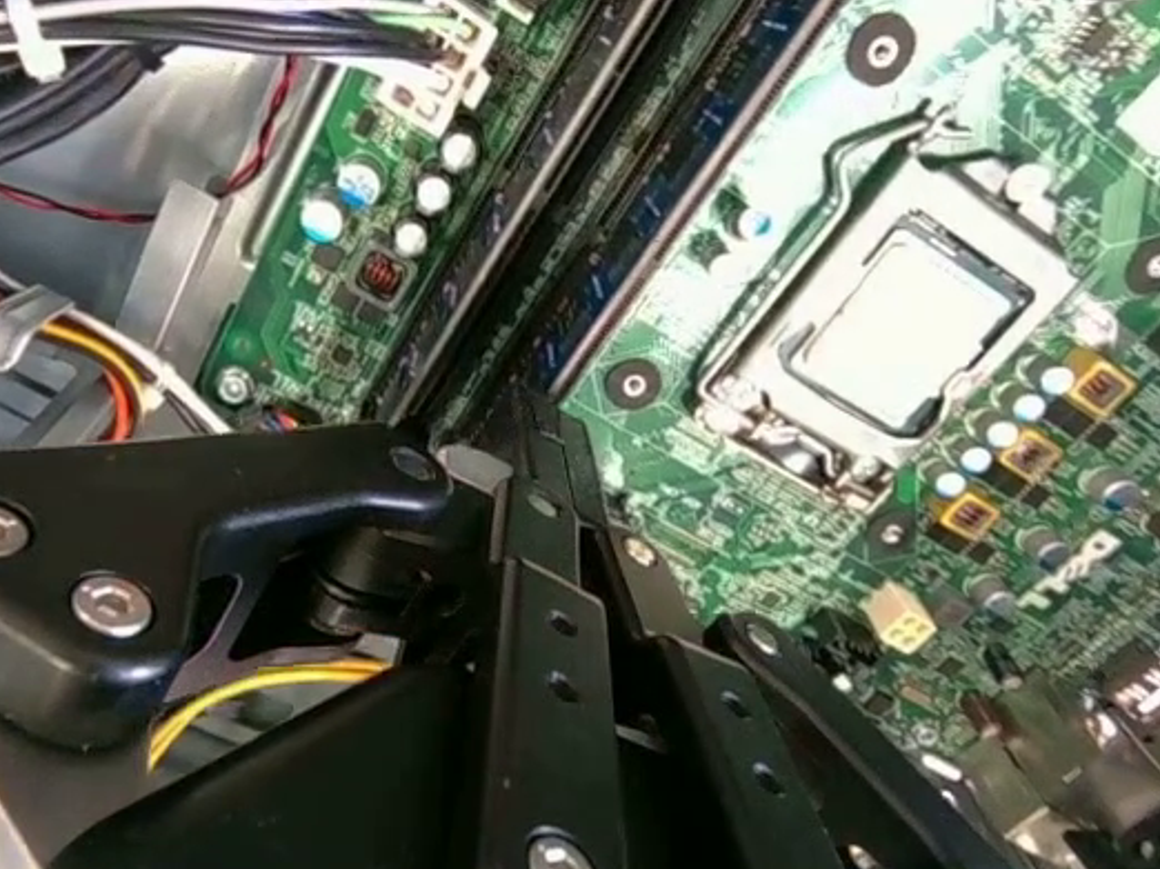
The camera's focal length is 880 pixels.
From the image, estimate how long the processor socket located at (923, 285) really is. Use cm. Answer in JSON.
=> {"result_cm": 6.6}
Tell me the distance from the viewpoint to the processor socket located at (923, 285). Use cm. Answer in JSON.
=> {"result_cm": 17.1}
